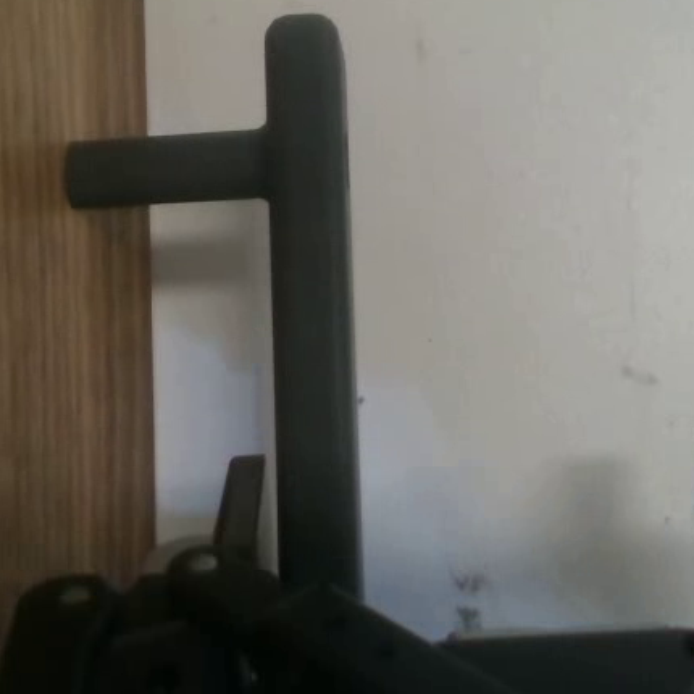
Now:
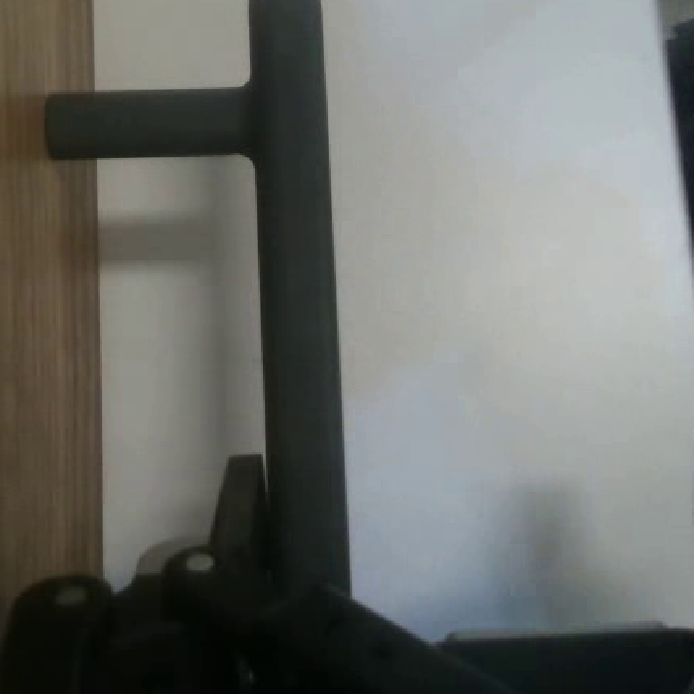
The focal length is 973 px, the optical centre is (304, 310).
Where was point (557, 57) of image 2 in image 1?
out of view
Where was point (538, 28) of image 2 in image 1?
out of view
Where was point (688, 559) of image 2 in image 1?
out of view
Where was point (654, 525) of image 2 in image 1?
out of view
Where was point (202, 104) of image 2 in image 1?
moved
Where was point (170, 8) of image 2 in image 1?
out of view
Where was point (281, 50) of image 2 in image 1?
moved
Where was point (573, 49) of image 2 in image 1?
out of view
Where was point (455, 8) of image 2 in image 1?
out of view
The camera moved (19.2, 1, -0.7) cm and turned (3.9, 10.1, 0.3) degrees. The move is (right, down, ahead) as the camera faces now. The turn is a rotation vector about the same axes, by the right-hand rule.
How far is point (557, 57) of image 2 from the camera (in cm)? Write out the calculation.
Same point in image 1: out of view, so can't triangulate
Estimated depth ≈ 26.8 cm
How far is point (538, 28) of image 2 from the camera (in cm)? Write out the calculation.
Same point in image 1: out of view, so can't triangulate
Estimated depth ≈ 27.0 cm
